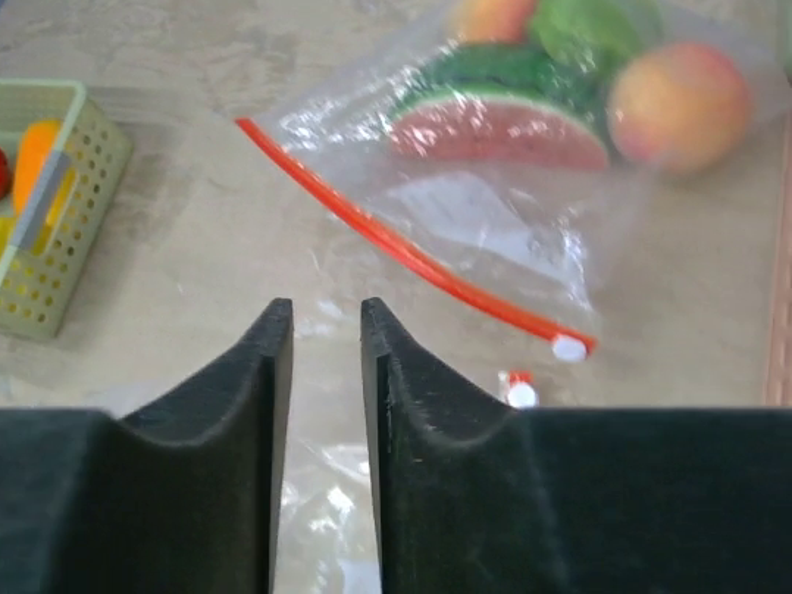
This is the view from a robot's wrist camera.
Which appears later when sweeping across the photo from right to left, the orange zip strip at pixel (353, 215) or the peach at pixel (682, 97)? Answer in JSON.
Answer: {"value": "the orange zip strip"}
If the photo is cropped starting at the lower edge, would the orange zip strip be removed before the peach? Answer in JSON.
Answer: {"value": "yes"}
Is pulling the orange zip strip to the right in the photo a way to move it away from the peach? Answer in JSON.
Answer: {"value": "no"}
